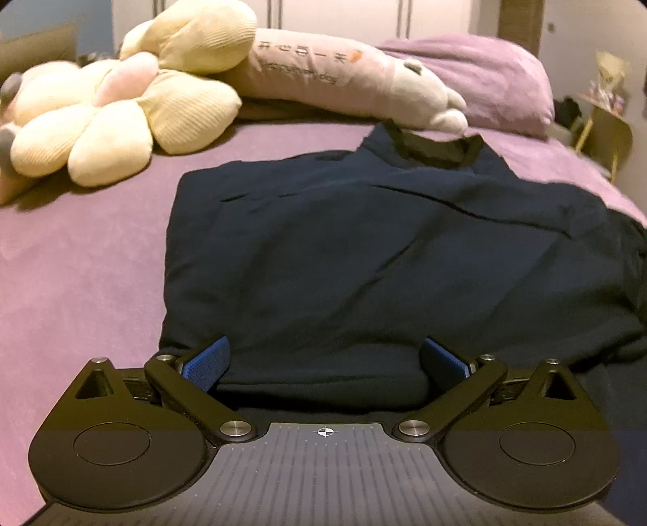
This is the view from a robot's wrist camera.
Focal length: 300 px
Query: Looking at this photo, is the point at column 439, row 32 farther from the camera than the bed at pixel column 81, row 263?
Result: Yep.
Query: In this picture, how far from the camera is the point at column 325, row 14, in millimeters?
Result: Approx. 1360 millimeters.
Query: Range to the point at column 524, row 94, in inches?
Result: Approx. 20.0 inches.
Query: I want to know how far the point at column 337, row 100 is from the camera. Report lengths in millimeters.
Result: Approx. 471 millimeters.
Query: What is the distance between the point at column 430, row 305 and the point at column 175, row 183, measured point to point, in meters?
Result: Approx. 0.325 meters.
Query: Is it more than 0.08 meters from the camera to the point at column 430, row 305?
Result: Yep.
